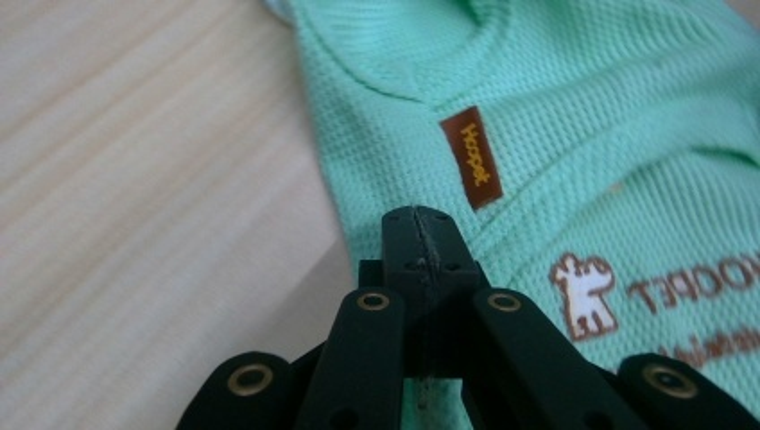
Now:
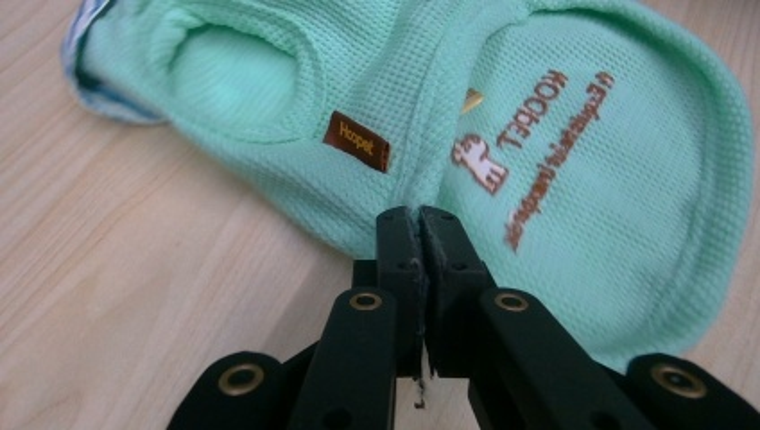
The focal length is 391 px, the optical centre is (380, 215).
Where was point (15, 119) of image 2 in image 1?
[166, 142]
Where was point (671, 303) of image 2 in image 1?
out of view
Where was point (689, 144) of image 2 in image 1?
out of view
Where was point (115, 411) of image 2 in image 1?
out of view
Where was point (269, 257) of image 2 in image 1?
hidden
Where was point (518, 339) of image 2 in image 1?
on the gripper
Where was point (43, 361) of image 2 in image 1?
out of view
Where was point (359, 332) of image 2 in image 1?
on the gripper
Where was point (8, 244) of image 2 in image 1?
[158, 314]
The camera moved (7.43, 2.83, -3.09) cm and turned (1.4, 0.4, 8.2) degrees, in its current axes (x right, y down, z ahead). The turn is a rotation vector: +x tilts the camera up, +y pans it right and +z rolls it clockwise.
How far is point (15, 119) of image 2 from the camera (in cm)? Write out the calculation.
In image 1: (166, 142)
Lens distortion: small
Without the rotation = (166, 142) rotated by (-1.4, -0.4, -8.2) degrees = (156, 183)
Disparity in x = 156 − 15 = 141 px
Pixels from centre = 156 − 380 = -224 px
Depth = (focal length × move right − pixels from centre × move ahead) / disparity = (391 × 7.43 − (-224) × (-3.09)) / 141 = (2905.13 − 692.16) / 141 = 2212.97 / 141 = 15.7 cm
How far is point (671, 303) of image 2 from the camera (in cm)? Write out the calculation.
In image 1: out of view, so can't triangulate
Depth ≈ 11.1 cm
